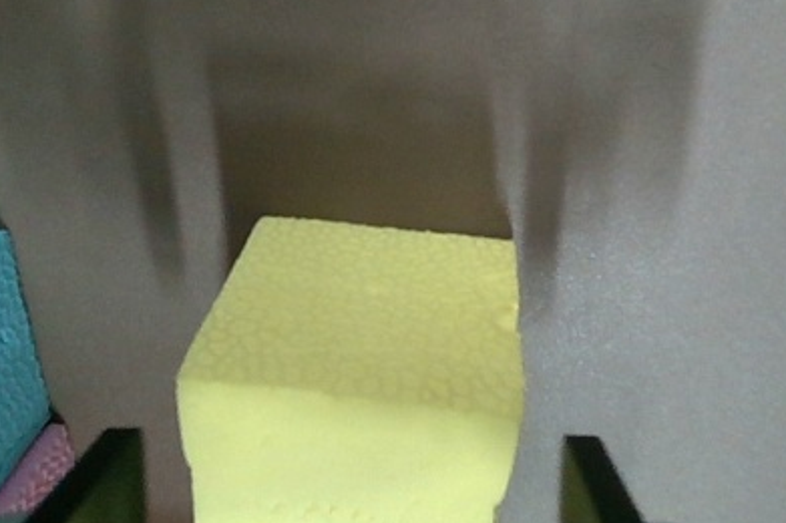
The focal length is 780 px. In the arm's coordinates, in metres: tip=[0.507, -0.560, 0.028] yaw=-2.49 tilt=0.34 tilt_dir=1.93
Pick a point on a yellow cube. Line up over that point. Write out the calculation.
Yellow cube: pixel (352, 457)
Where the gripper would land: (353, 482)
Offset right in the image ~ 0.005 m
Offset up in the image ~ 0.030 m
Image right, in the arm's axes = (cos(yaw), sin(yaw)) = (cos(-2.49), sin(-2.49)) = (-0.795, -0.606)
Image up, in the arm's axes = (-sin(yaw), cos(yaw)) = (0.606, -0.795)
Move = offset right * image right + offset up * image up = 0.005 * (-0.795, -0.606) + 0.030 * (0.606, -0.795) = (0.014, -0.027) m
New position = tip + move = (0.507, -0.560) + (0.014, -0.027) = (0.521, -0.587) m
Length of the move = sqrt(0.014**2 + (-0.027)**2) = 0.030 m
Already lined up (within 0.02 m)? 0.030 >= 0.02, so no
